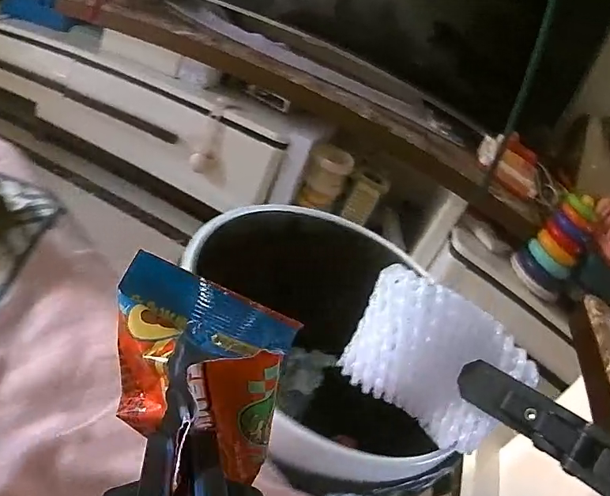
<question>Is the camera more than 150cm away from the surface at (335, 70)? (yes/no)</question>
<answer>No.</answer>
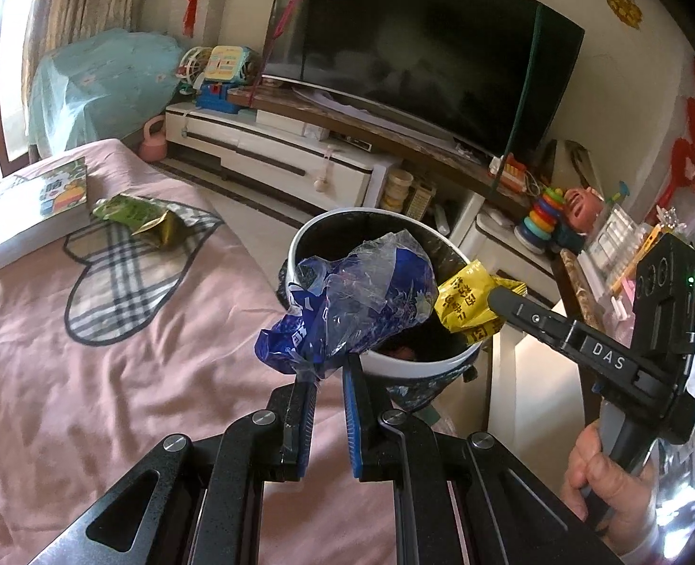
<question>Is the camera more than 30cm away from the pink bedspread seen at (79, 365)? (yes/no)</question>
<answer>No.</answer>
